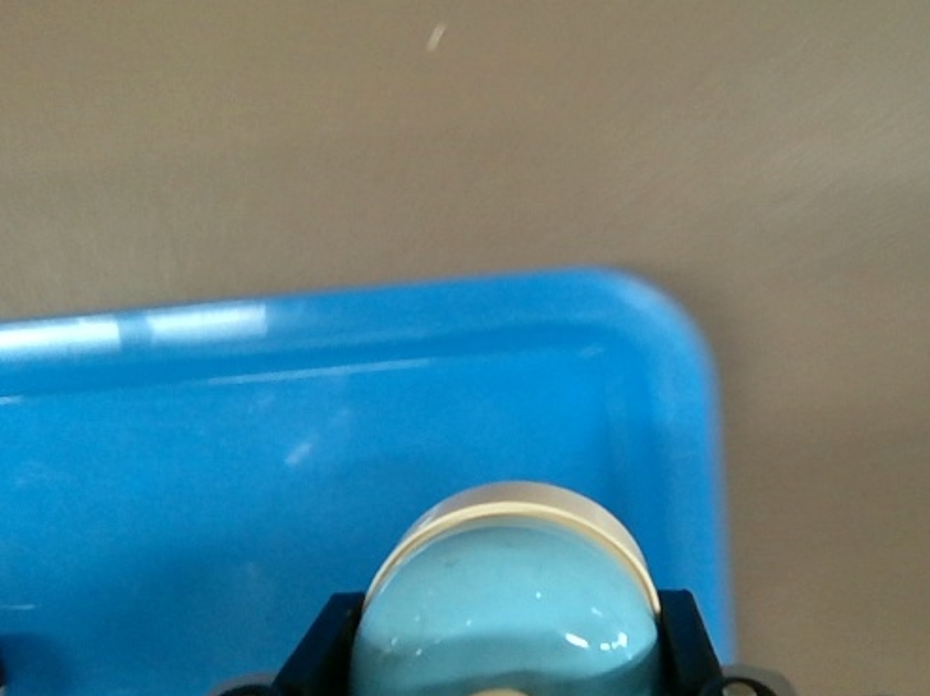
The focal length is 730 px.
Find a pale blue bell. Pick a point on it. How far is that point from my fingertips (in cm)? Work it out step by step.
Where the fingertips would meet: at (509, 621), depth ~ 16.4 cm
Pale blue bell: at (518, 617), depth ~ 12.4 cm
Forward = object depth - fingertip depth = 12.4 - 16.4 = -4.0 cm
Right of the fingertips ~ 0.4 cm
Down from the fingertips ~ -1.5 cm
Straight-line distance = sqrt(forward**2 + right**2 + down**2) = sqrt((-4.0)**2 + 0.4**2 + (-1.5)**2) = 4.3 cm
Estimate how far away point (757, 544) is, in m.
0.233
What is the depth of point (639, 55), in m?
0.213
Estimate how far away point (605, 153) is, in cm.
21.7
